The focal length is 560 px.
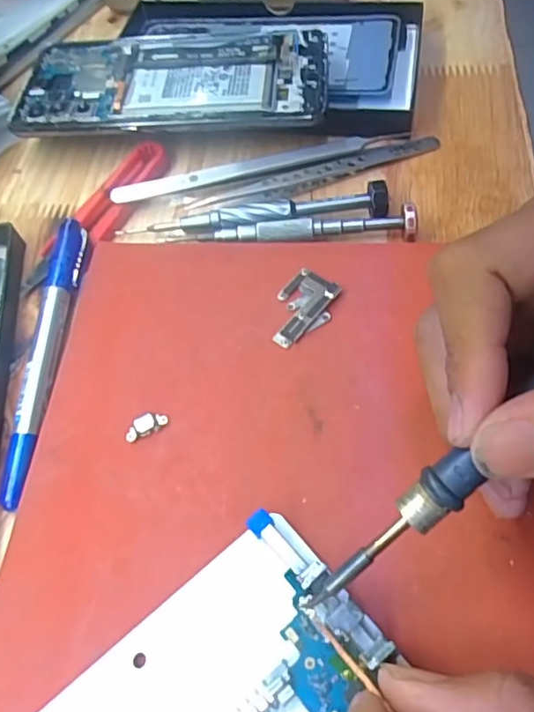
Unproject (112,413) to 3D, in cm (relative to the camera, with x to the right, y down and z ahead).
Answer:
(-5.9, 2.2, 21.7)

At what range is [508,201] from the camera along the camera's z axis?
0.857 ft

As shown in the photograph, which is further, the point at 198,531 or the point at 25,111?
the point at 25,111

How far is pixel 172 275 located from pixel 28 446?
9.3 centimetres

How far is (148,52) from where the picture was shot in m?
0.302

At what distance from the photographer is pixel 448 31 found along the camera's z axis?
331 mm

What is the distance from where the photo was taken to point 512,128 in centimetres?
28.4

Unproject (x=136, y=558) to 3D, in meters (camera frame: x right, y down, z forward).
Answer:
(-0.044, 0.068, 0.189)

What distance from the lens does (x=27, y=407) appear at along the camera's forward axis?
219mm

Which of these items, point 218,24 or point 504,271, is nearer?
point 504,271

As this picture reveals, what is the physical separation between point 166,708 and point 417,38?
35.3 cm

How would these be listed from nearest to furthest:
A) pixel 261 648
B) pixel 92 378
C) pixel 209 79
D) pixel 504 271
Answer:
pixel 504 271
pixel 261 648
pixel 92 378
pixel 209 79

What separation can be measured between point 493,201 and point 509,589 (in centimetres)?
17.4

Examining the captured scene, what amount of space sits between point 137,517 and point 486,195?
8.38 inches

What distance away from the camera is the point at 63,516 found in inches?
7.82

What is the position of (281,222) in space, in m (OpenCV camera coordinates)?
(0.007, -0.061, 0.255)

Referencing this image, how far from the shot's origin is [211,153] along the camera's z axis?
11.83 inches

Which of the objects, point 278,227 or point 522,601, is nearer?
point 522,601

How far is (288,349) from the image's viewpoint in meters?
0.225

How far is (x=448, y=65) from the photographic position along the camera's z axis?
1.030 ft

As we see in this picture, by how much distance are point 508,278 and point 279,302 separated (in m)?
0.114

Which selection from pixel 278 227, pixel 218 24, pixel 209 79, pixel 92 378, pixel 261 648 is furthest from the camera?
pixel 218 24

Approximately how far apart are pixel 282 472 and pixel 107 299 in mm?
111
